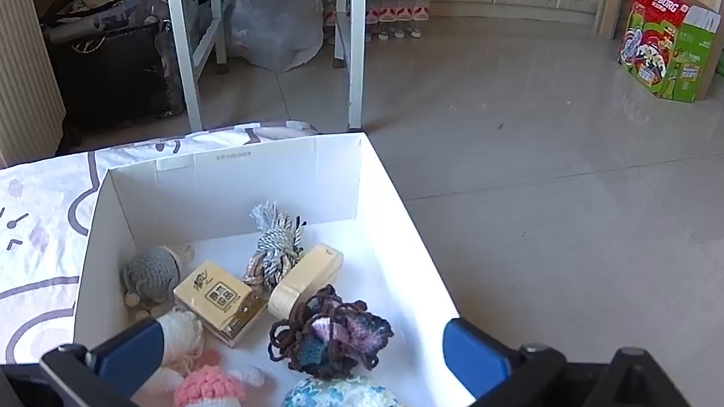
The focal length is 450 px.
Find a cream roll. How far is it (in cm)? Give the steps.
Position in the image: (307, 282)
Endpoints: (274, 316), (335, 249)
Apparent span = √((335 - 274)² + (316 - 249)²) = 91 px
Physical span ≈ 8.5 cm
Distance = focal length · physical span / apparent span = 450 · 8.5 / 91 = 42.0 cm
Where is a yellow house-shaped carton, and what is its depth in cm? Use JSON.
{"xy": [217, 297], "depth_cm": 39.0}
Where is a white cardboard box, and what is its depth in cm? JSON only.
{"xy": [238, 187], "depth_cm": 45.1}
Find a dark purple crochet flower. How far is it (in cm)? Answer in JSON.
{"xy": [328, 336], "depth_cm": 34.1}
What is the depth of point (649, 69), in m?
1.14
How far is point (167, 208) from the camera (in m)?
0.45
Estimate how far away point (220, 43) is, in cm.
113.8
